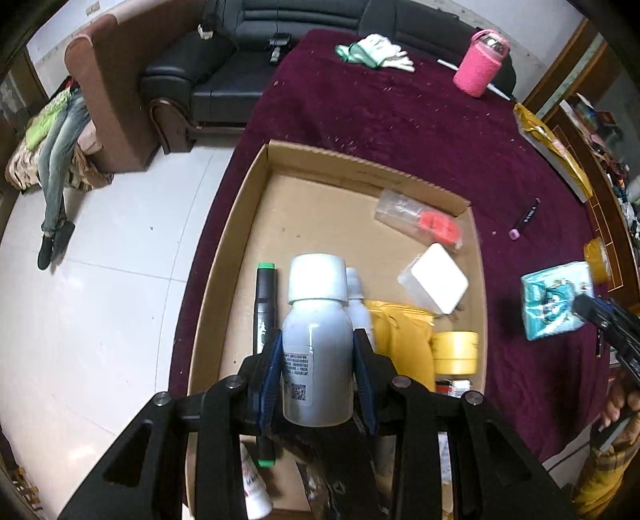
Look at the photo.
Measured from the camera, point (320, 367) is 4 in away.
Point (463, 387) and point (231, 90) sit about 44 in from each other.
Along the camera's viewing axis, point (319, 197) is 8 in out.
